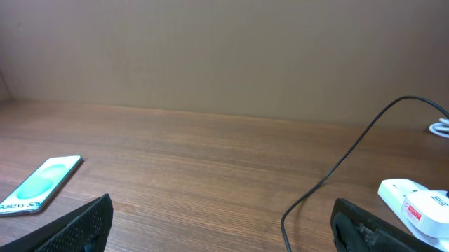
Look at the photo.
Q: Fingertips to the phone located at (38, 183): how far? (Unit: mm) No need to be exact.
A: around 433 mm
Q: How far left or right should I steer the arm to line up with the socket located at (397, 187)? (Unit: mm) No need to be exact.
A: right: 250 mm
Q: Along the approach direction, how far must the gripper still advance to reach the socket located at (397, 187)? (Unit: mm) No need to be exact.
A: around 187 mm
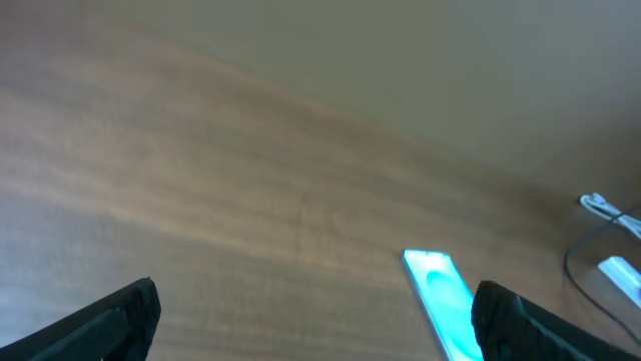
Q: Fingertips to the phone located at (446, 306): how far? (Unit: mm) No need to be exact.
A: around 273 mm
